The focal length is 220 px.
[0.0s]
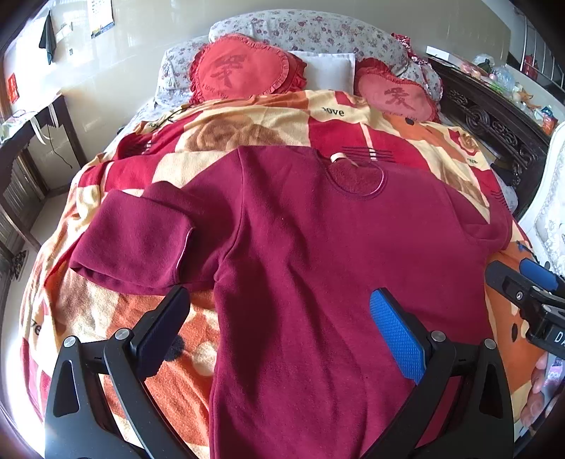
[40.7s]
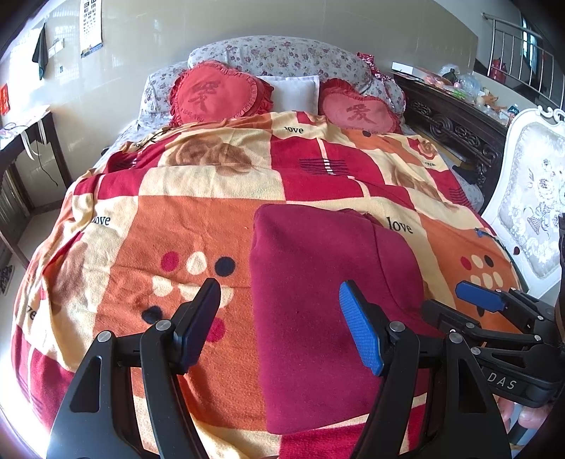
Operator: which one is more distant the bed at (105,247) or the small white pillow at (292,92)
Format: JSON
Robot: {"value": "small white pillow"}
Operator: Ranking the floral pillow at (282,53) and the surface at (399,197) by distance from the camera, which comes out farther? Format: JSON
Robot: {"value": "floral pillow at (282,53)"}
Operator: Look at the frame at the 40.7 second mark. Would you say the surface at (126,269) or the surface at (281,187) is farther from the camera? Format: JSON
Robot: {"value": "surface at (281,187)"}
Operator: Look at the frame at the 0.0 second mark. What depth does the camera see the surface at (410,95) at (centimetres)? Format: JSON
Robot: {"value_cm": 63.6}
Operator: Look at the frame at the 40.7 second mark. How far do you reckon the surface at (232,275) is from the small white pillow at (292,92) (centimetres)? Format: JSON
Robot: {"value_cm": 76.7}
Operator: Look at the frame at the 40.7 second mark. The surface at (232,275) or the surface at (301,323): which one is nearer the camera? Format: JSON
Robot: {"value": "surface at (301,323)"}
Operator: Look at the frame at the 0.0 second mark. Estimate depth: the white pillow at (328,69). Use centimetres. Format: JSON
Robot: {"value_cm": 60.2}
